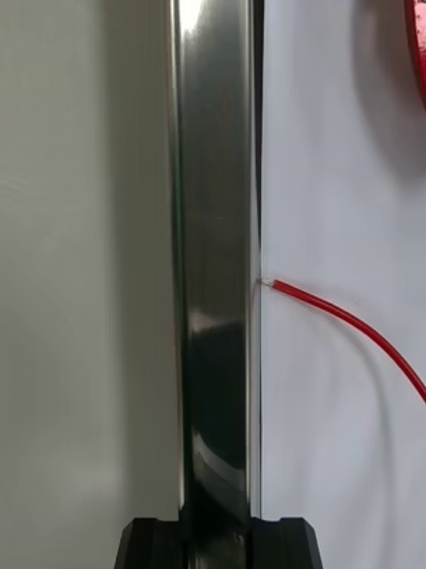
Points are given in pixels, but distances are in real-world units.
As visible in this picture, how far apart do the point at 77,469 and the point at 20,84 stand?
0.084 metres

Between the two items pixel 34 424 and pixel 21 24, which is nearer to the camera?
pixel 21 24

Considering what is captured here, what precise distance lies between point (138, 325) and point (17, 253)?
3.0 cm

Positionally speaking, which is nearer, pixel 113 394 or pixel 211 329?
pixel 211 329

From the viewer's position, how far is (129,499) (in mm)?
133

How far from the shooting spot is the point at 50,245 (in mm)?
113

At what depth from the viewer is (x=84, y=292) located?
117 mm

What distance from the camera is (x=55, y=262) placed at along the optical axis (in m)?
0.114

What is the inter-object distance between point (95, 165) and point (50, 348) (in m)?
0.040

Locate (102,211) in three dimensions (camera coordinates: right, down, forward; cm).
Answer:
(-2.3, -1.5, 11.4)

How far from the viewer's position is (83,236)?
0.114 metres

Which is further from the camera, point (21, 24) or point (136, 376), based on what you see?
point (136, 376)

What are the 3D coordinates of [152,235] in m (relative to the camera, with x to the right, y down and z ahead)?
(-0.013, -0.010, 0.118)

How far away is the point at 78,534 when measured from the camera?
0.434 feet

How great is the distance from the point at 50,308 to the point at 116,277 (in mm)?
15

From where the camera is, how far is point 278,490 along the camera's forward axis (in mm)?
154

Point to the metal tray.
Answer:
[213, 169]

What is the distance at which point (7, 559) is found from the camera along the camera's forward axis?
0.129m
